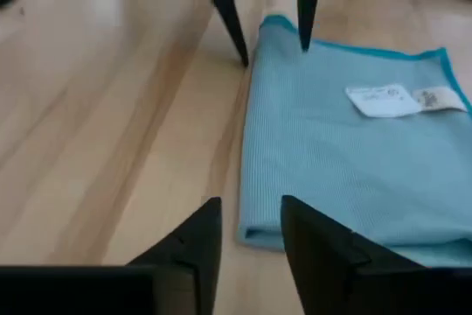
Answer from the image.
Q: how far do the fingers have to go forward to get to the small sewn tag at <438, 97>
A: 13.8 cm.
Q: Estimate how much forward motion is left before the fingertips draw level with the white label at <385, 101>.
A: 13.5 cm.
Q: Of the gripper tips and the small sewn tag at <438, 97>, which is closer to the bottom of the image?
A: The gripper tips.
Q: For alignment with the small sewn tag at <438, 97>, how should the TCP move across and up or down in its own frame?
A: Right 16.5 cm, then up 2.2 cm.
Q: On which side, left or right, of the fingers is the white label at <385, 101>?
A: Right.
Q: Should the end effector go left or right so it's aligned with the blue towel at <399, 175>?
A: Right.
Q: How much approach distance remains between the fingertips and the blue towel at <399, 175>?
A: 7.2 cm.
